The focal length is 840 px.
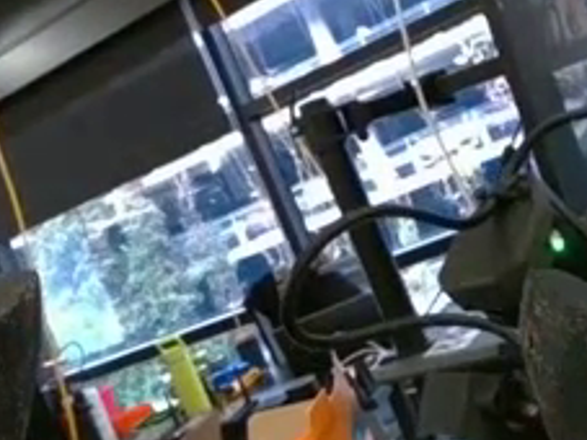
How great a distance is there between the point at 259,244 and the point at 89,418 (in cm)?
131.5

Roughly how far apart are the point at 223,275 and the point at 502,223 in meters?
3.04

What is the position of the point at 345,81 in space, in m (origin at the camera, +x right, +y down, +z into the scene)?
(0.197, -0.558, 3.371)

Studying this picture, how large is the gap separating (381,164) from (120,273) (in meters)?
1.23

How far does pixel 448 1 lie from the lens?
3.26 metres

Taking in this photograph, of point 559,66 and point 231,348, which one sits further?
point 231,348

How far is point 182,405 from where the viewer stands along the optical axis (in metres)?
2.43

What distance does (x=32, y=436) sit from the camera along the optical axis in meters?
2.21

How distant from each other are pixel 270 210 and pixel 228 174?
228mm

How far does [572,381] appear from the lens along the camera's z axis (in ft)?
0.33

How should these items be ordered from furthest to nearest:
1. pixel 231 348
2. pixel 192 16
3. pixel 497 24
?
pixel 192 16, pixel 231 348, pixel 497 24

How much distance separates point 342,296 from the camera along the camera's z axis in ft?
9.45

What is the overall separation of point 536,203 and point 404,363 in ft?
2.75

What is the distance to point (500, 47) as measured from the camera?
0.95m

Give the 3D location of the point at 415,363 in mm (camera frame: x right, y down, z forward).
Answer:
(170, 205, 1255)

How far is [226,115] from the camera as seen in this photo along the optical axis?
3.43m

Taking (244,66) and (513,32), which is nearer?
(513,32)

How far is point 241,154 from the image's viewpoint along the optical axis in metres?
3.43

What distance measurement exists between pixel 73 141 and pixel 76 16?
539 mm

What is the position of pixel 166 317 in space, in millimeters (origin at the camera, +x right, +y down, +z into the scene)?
(-546, 407, 3553)

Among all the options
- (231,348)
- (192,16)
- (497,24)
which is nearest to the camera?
(497,24)

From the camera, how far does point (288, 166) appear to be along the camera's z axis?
3407mm

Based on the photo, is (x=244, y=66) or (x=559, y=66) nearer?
(x=559, y=66)
